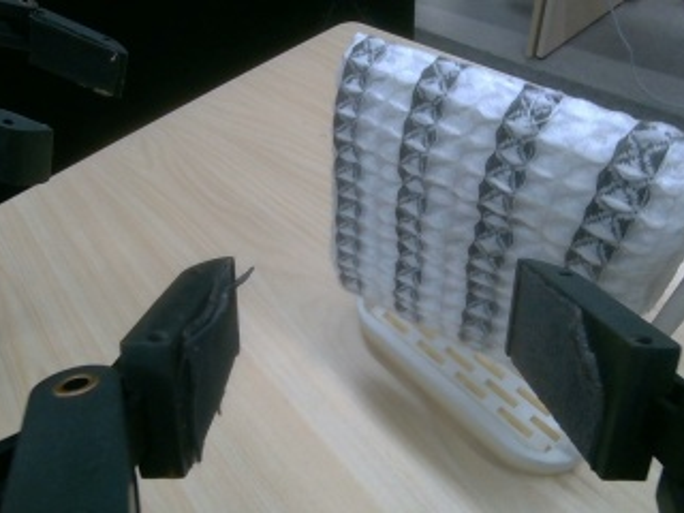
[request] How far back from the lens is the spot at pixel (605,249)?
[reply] 0.144 m
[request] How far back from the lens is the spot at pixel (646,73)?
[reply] 1.554 m
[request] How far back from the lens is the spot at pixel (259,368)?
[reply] 0.320 m
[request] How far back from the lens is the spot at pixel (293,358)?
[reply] 0.322 m
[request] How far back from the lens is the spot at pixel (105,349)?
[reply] 0.346 m
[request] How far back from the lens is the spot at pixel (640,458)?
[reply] 0.071 m
